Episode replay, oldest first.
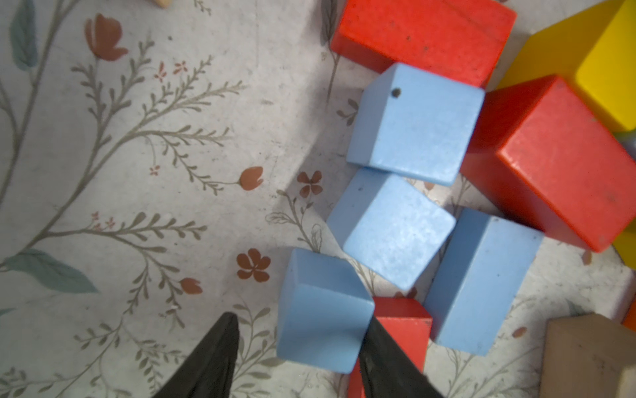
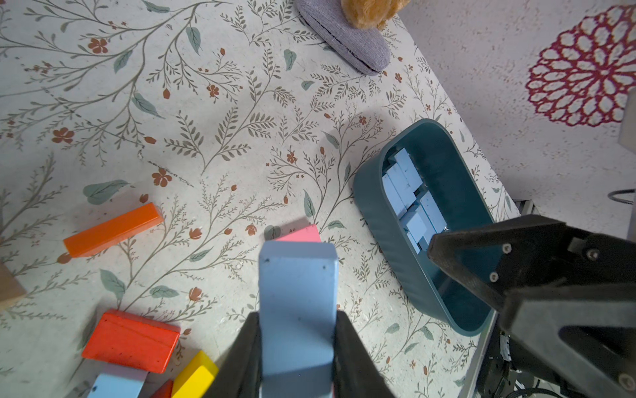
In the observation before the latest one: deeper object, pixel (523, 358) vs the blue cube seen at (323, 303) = pixel (523, 358)
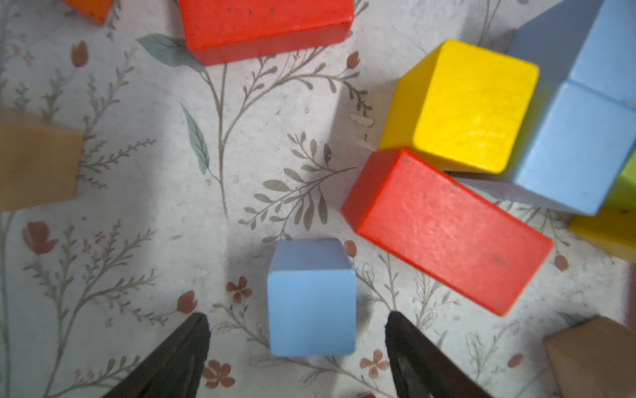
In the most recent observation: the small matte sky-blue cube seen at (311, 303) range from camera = 8 cm
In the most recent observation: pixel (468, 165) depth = 7 cm
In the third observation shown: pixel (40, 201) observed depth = 9 cm
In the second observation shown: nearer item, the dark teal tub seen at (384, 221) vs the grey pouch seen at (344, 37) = the dark teal tub
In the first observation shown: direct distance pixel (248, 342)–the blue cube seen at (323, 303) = 6 cm
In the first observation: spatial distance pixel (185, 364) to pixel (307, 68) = 11 cm
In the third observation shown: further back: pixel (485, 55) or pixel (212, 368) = pixel (212, 368)
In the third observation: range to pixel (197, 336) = 9 cm
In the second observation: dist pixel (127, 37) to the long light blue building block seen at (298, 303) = 29 cm
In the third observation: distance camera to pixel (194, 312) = 10 cm
